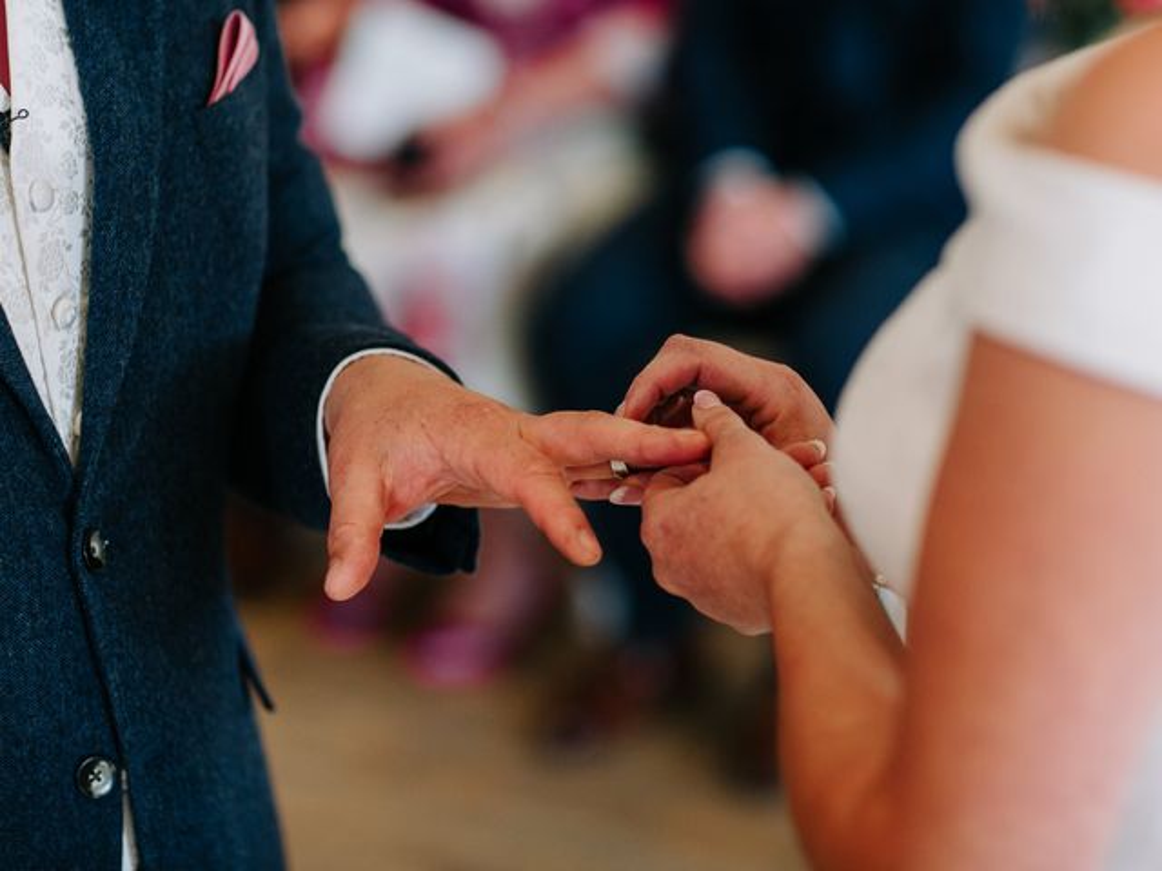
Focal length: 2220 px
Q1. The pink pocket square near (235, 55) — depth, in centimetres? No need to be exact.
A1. 110 cm.

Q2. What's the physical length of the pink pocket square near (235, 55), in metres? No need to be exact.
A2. 0.05 m.

